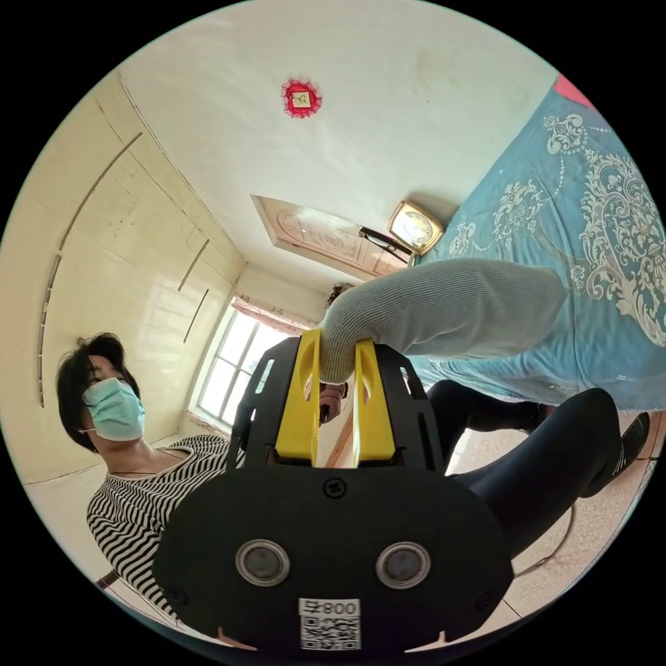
> Compare pixel (316, 175) with pixel (184, 404): which one is closer to the camera?
Pixel (316, 175).
> farther from camera: pixel (319, 273) than pixel (359, 189)?
Yep.
> At what distance from the camera does pixel (339, 193) appear? Report lengths in feet.
4.6ft.
> What's the distance to pixel (382, 420) from the camera position? Report lengths in feet.
0.2ft.
